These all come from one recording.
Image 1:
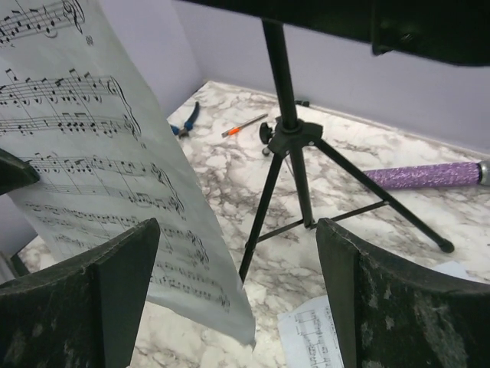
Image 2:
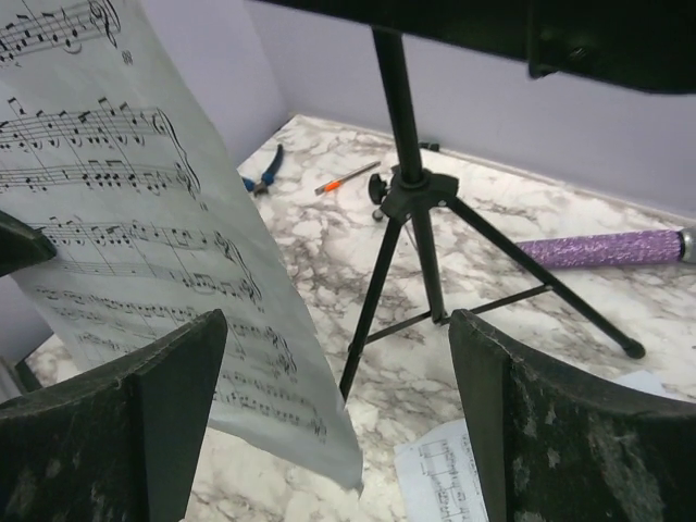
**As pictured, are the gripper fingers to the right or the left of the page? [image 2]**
Right

